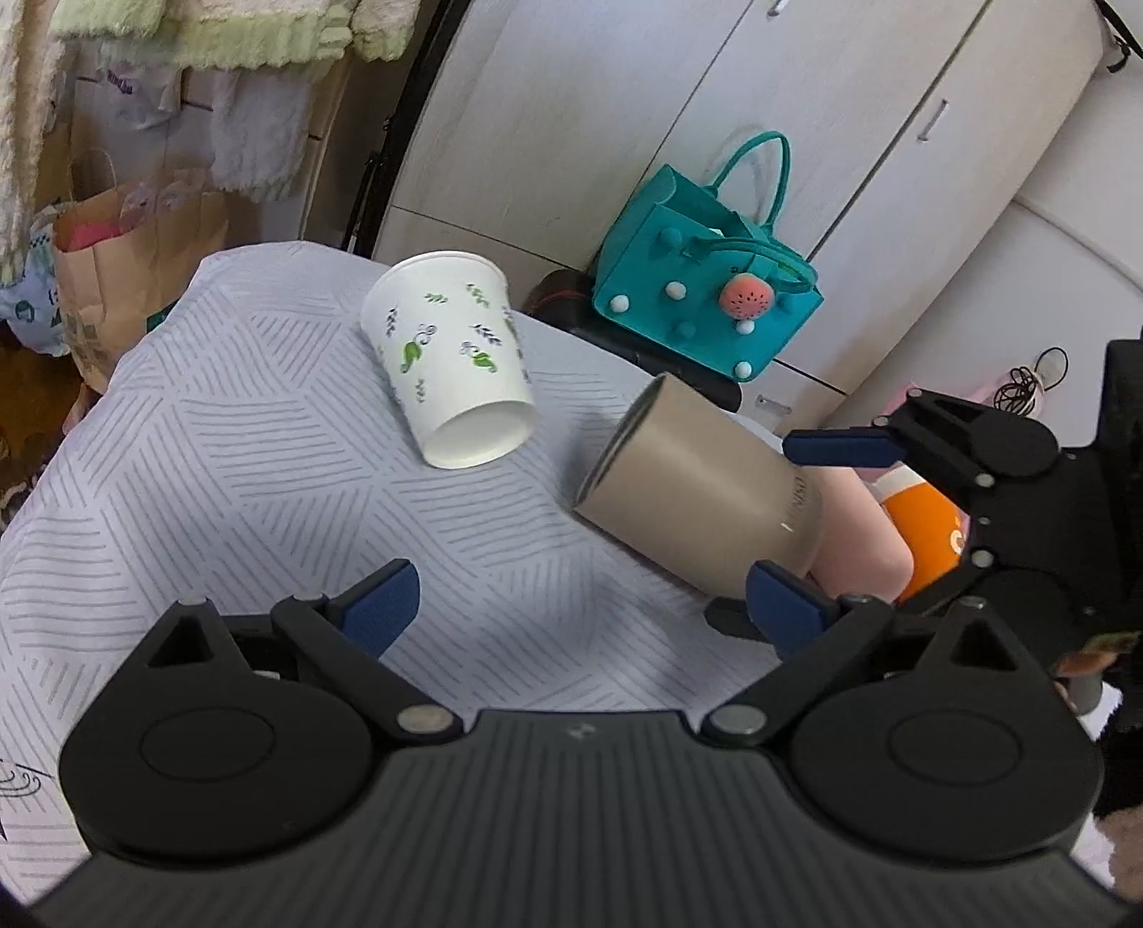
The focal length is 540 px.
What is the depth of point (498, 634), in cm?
19.1
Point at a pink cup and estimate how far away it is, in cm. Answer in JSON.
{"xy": [868, 553], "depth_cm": 27.5}
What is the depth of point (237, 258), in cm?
24.6
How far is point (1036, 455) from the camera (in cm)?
15.7
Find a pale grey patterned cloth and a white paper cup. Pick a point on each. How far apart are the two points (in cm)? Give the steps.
Pale grey patterned cloth: at (235, 457), depth ~ 18.0 cm
White paper cup: at (458, 368), depth ~ 20.4 cm
Offset across the image ~ 9.6 cm
Depth offset = 20.4 - 18.0 = 2.4 cm
Total distance = sqrt(offset across the image**2 + depth offset**2) = sqrt(9.6**2 + 2.4**2) = 9.9 cm
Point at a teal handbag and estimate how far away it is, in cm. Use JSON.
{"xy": [704, 300], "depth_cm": 70.4}
